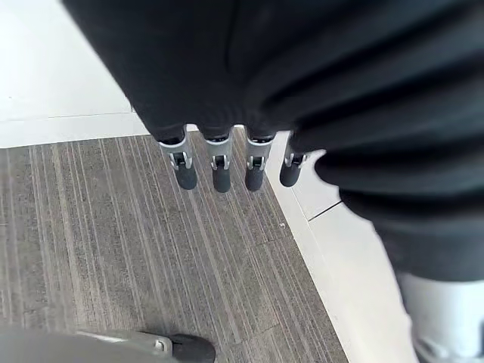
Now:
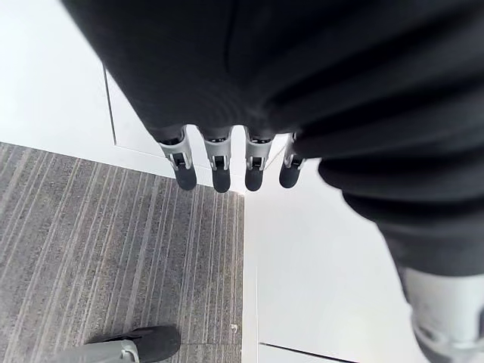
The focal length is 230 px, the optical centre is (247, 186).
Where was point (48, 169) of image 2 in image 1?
[81, 156]
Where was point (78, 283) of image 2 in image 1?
[157, 232]
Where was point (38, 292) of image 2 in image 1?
[131, 247]
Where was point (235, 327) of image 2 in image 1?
[283, 224]
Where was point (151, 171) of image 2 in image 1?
hidden
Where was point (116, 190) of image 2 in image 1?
[145, 155]
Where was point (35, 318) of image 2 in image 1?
[139, 264]
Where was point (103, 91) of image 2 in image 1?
hidden
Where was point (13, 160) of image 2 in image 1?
[48, 157]
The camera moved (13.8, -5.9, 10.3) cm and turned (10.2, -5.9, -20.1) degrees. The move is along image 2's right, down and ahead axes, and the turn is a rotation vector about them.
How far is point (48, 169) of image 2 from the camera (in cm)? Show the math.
Match in image 1: (81, 156)
Lens distortion: small
With the camera's turn undone = (81, 156) rotated by (-10.2, 5.9, 20.1) degrees = (129, 150)
Parallax in x = 129 - 48 = 81 px
Pixels from centre = 129 - 247 = -118 px
Depth = (focal length * move right - pixels from centre * move ahead) / parallax = (230 * 13.8 - (-118) * 10.3) / 81 = (3174 - (-1215.4)) / 81 = 4389.4 / 81 = 54.2 cm
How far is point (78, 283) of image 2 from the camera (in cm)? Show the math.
Match in image 1: (157, 232)
Lens distortion: small
With the camera's turn undone = (157, 232) rotated by (-10.2, 5.9, 20.1) degrees = (163, 243)
Parallax in x = 163 - 78 = 85 px
Pixels from centre = 163 - 247 = -84 px
Depth = (focal length * move right - pixels from centre * move ahead) / parallax = (230 * 13.8 - (-84) * 10.3) / 85 = (3174 - (-865.2)) / 85 = 4039.2 / 85 = 47.5 cm
